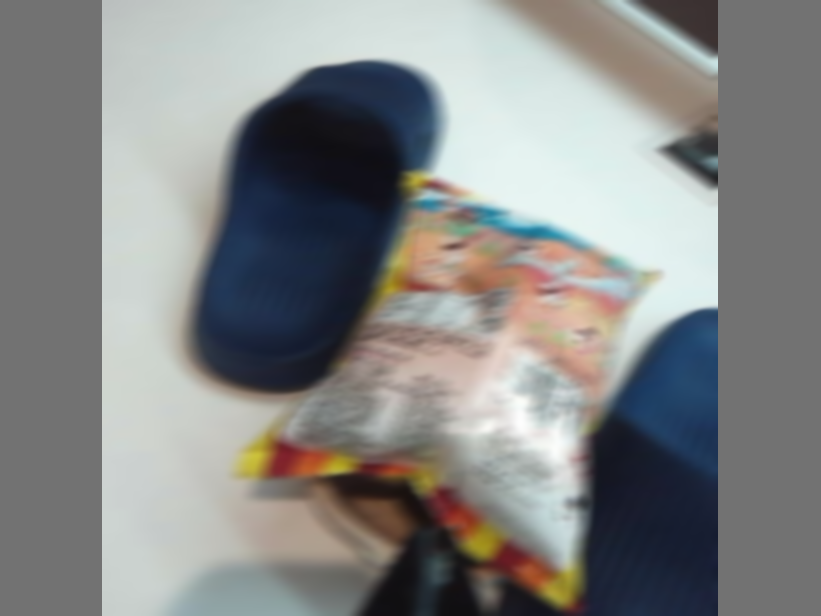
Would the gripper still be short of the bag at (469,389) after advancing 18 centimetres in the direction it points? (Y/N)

N

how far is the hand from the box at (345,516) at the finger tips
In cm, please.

18.9 centimetres

